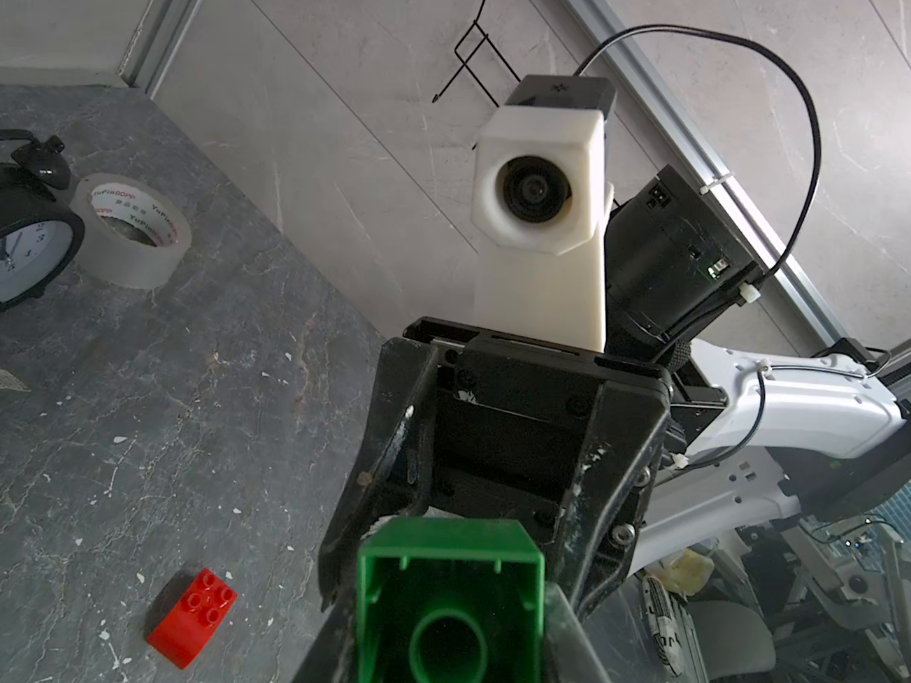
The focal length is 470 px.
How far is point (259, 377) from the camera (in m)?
0.512
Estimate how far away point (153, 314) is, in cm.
46.1
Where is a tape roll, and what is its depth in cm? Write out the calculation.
Position in the image: (140, 263)
Opposite edges: (106, 281), (145, 185)
Span in pixels = √((145 - 106)² + (281 - 185)²) = 104 px
Actual span ≈ 10.5 cm
Distance = focal length · actual span / span in pixels = 470 · 10.5 / 104 = 47.5 cm
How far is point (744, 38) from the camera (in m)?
0.538
